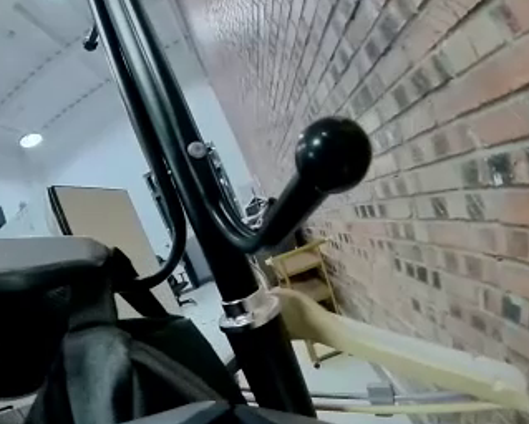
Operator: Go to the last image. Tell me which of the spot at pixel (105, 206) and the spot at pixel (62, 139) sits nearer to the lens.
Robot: The spot at pixel (105, 206).
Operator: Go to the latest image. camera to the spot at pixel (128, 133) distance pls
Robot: Approximately 16.9 ft.
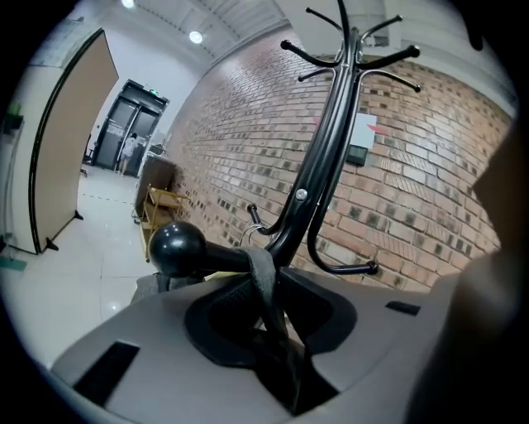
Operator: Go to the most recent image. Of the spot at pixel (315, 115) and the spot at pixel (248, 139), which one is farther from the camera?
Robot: The spot at pixel (248, 139).
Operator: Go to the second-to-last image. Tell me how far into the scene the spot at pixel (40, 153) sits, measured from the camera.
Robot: Approximately 15.3 ft.
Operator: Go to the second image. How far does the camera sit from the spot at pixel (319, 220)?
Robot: Approximately 0.4 ft.
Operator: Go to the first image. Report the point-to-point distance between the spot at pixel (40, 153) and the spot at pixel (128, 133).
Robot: Approximately 7.1 ft.
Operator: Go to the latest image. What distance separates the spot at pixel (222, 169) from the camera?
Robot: Approximately 2.9 ft.
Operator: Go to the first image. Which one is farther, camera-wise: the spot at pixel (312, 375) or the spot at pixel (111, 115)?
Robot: The spot at pixel (111, 115).
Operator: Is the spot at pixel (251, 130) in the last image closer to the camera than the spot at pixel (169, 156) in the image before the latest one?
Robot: No.
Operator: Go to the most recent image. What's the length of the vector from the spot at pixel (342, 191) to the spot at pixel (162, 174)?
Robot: Approximately 6.1 ft.
